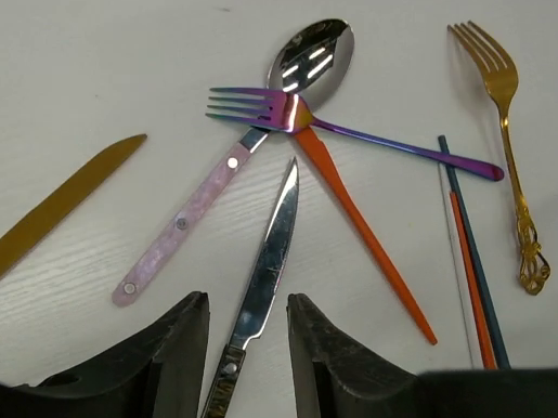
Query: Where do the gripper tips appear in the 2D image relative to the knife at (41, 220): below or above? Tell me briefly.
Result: The gripper tips appear below the knife at (41, 220) in the 2D image.
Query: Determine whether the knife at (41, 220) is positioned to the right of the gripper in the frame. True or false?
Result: false
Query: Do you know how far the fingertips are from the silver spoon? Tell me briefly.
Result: My estimate: 157 millimeters.
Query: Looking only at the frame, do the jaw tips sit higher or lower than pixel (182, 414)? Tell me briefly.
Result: In the frame, the jaw tips appear higher than pixel (182, 414).
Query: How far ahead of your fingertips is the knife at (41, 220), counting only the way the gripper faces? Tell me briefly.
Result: Roughly 75 millimeters.
